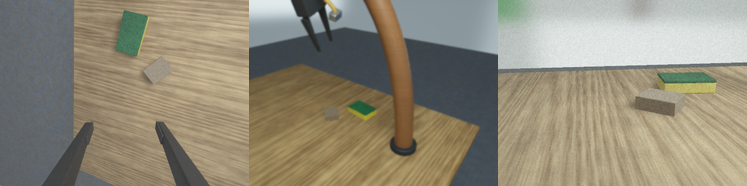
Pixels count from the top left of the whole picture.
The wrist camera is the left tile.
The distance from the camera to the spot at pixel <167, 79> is 38 centimetres.
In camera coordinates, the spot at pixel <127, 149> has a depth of 52 centimetres.
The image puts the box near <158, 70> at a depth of 35 centimetres.
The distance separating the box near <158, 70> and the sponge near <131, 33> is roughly 13 centimetres.
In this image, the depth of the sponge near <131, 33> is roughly 34 centimetres.
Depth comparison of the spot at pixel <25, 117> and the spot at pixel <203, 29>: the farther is the spot at pixel <25, 117>.
